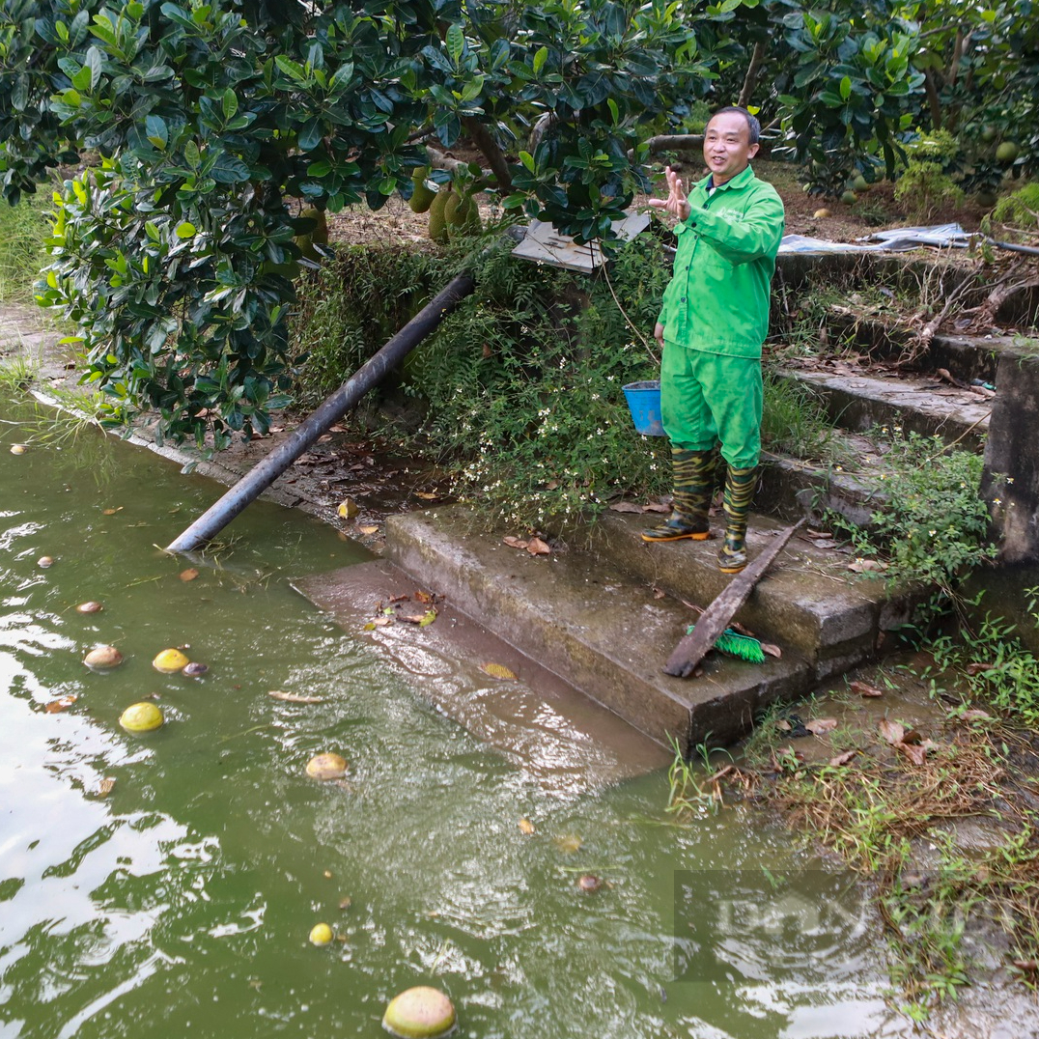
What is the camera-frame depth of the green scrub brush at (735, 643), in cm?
373.4
